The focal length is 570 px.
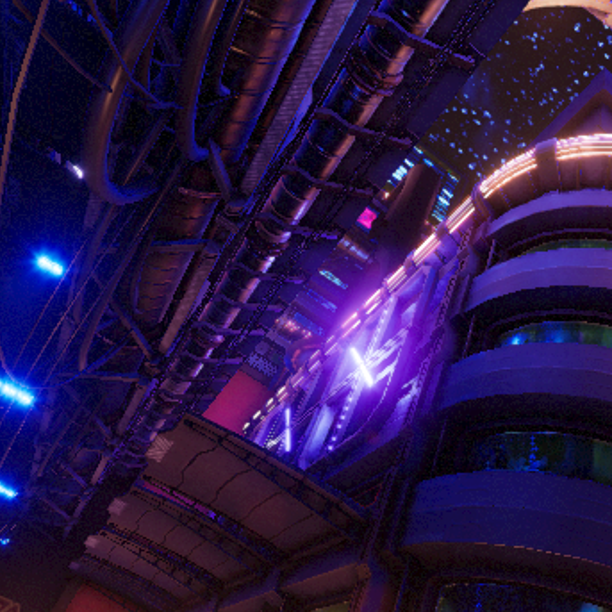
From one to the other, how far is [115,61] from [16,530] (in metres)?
28.2

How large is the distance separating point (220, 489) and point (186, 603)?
10.5 metres

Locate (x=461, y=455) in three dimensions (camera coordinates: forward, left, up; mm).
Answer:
(10667, -3070, -2964)

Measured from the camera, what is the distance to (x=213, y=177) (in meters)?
8.81

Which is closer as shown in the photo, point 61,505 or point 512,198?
point 512,198

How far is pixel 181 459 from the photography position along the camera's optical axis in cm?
1212

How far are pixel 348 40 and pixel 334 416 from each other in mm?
12313

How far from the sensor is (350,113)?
10889mm

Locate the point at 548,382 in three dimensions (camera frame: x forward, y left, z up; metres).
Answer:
(9.91, -4.46, -1.42)

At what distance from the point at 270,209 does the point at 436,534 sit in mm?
7902

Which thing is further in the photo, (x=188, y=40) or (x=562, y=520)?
(x=562, y=520)

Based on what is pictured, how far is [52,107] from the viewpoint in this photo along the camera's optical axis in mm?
15752

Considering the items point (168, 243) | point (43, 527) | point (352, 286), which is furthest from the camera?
point (352, 286)

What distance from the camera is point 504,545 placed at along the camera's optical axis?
7.99m

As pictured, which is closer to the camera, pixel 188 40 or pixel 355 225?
pixel 188 40

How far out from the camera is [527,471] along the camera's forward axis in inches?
344

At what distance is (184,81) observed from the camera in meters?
5.41

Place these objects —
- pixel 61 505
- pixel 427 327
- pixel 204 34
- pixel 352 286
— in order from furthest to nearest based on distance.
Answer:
pixel 352 286
pixel 61 505
pixel 427 327
pixel 204 34

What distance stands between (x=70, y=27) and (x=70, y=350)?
7.10 metres

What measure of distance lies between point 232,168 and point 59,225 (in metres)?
12.0

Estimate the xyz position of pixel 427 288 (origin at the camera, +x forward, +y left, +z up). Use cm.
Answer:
(1604, -351, 44)

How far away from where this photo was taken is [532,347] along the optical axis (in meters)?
10.8

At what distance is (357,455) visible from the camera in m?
14.0
